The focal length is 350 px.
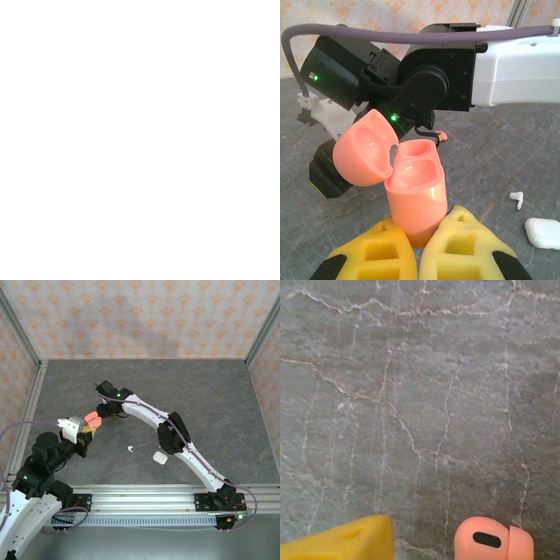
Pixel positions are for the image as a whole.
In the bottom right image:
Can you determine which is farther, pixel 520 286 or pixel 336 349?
pixel 336 349

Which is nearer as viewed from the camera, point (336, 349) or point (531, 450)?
point (531, 450)

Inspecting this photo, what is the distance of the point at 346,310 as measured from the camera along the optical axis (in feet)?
0.384

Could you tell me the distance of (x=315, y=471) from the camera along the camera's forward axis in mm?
122

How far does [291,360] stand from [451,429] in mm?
60

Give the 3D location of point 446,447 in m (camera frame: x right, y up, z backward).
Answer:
(0.008, -0.008, -0.106)

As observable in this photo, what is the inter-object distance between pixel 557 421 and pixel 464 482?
0.107ft

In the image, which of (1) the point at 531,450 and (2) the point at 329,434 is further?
(2) the point at 329,434

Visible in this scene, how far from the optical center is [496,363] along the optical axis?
3.93 inches

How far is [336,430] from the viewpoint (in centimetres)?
11.9

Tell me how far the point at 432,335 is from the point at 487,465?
4.2 centimetres

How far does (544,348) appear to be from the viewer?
9.5 cm

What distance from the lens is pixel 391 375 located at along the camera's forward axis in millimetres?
112

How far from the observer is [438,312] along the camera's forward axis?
0.347ft

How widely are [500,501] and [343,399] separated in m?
0.059

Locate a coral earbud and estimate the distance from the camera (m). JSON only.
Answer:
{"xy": [493, 548], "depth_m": 0.096}

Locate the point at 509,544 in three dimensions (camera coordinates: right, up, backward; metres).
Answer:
(0.024, -0.034, -0.095)

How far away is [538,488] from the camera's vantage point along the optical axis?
96 mm
